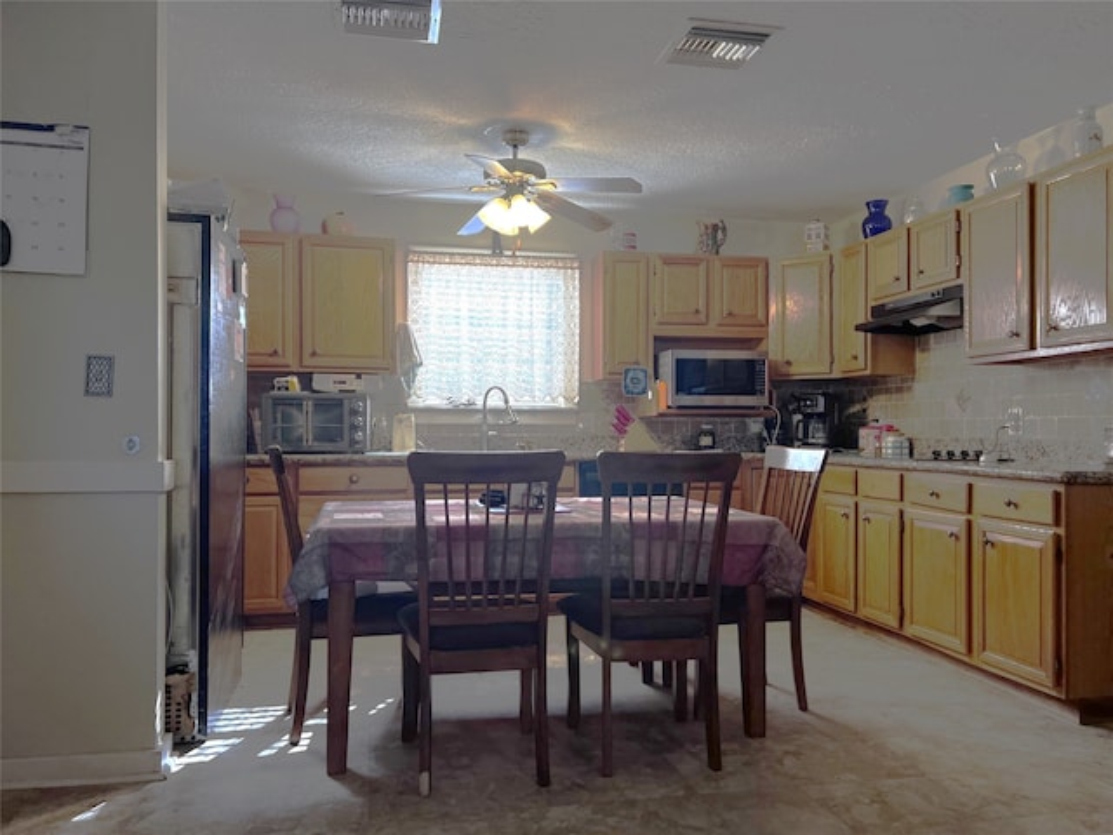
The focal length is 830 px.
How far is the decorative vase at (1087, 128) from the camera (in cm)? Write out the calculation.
Edges: (1086, 106), (1090, 153)
Actual size ≈ 18.5 cm
Size in pixels = sqrt((1090 - 1086)^2 + (153 - 106)^2) = 47 px
Distance from the camera = focal length * actual size / size in pixels = 830 * 18.5 / 47 = 326.7 cm
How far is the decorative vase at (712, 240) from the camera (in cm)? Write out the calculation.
Edges: (712, 221), (712, 255)
Actual size ≈ 21.6 cm
Size in pixels = 255 - 221 = 34 px
Distance from the camera = focal length * actual size / size in pixels = 830 * 21.6 / 34 = 527.3 cm
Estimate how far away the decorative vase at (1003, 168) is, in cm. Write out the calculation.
Edges: (997, 140), (997, 190)
Actual size ≈ 22.2 cm
Size in pixels = 190 - 140 = 50 px
Distance from the camera = focal length * actual size / size in pixels = 830 * 22.2 / 50 = 368.5 cm
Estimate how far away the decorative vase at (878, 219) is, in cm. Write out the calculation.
Edges: (875, 198), (875, 236)
Actual size ≈ 21.3 cm
Size in pixels = 236 - 198 = 38 px
Distance from the camera = focal length * actual size / size in pixels = 830 * 21.3 / 38 = 465.2 cm
